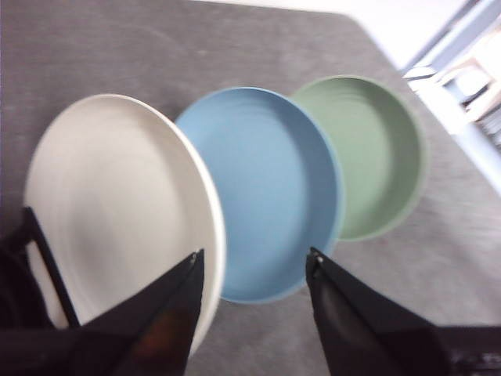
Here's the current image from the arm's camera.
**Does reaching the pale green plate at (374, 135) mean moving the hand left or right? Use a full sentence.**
To center on the pale green plate at (374, 135), the arm must translate right.

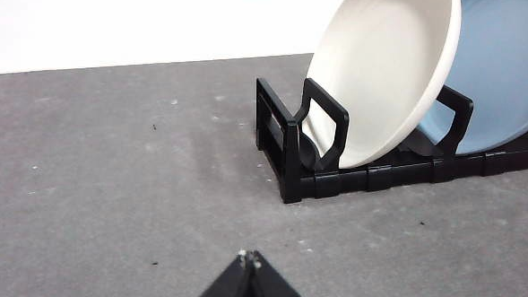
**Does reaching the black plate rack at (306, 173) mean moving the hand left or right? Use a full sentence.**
To center on the black plate rack at (306, 173), the arm must translate right.

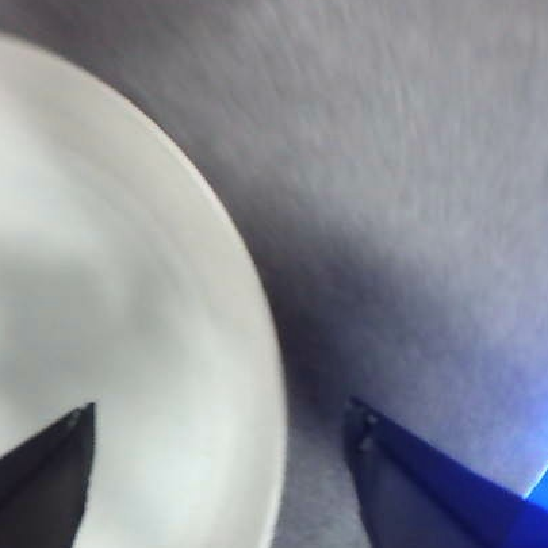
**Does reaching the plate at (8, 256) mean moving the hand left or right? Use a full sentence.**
To center on the plate at (8, 256), the arm must translate left.

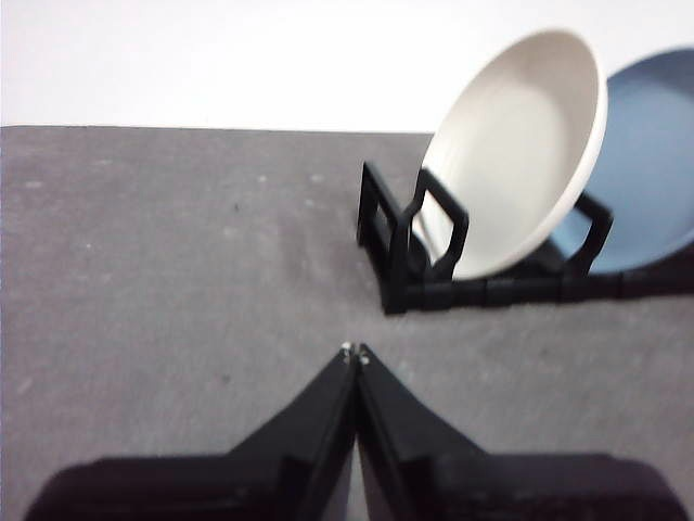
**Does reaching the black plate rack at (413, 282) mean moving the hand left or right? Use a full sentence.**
To center on the black plate rack at (413, 282), the arm must translate right.

